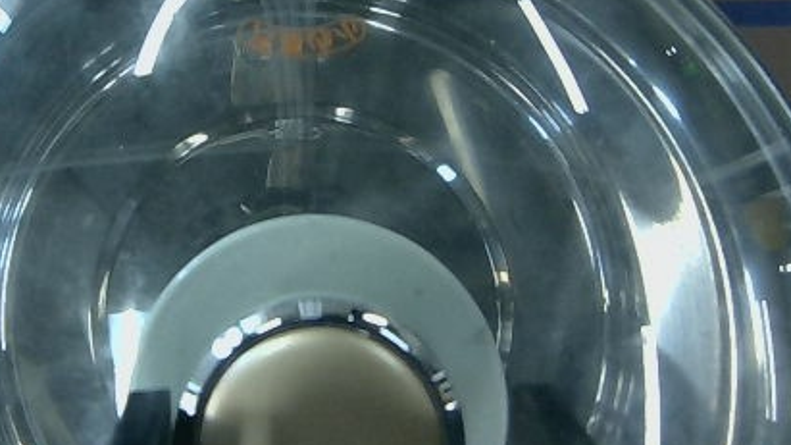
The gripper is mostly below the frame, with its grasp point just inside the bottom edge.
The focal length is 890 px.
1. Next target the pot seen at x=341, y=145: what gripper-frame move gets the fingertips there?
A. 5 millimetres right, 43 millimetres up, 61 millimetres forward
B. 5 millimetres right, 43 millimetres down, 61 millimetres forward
A.
